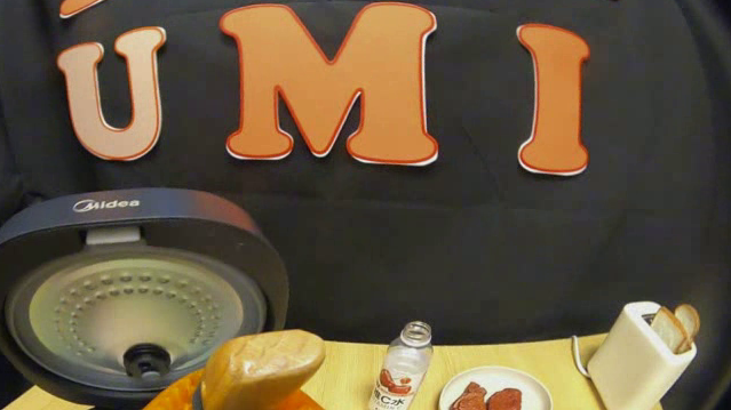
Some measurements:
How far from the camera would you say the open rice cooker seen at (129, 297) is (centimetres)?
Around 19.3 cm.
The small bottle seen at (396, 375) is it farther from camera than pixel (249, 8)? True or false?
false
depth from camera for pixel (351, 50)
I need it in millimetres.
Roughly 563 mm.
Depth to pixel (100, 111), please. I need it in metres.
Roughly 0.582 m from the viewpoint.
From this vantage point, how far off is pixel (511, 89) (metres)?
It's 0.578 m away.
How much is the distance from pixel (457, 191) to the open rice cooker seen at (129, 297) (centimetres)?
Roughly 54.1 cm in a straight line.
